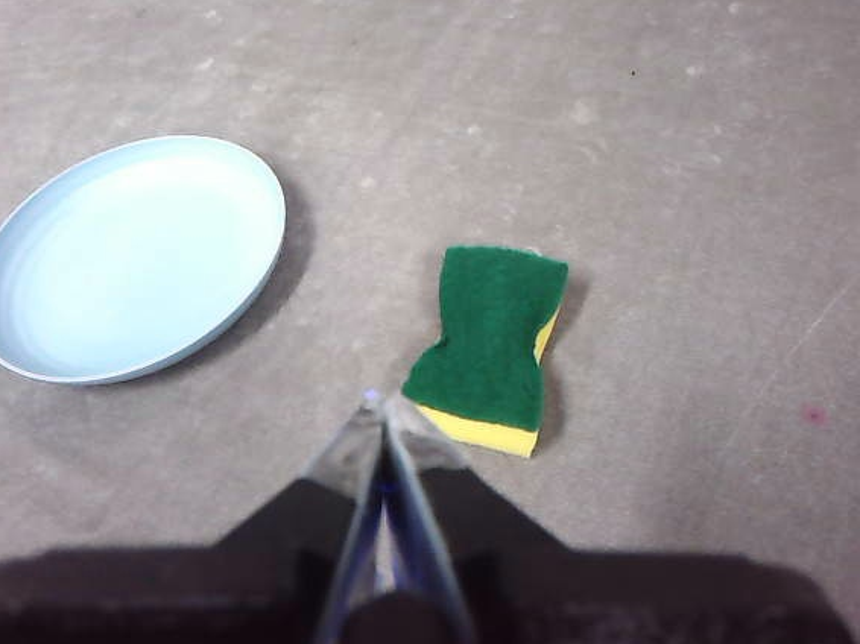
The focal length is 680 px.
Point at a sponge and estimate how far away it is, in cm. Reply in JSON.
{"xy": [476, 383], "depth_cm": 32.1}
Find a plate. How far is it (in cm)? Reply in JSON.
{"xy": [139, 254], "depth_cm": 45.0}
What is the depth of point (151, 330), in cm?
40.7
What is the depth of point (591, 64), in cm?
50.7
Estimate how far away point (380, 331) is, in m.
0.39
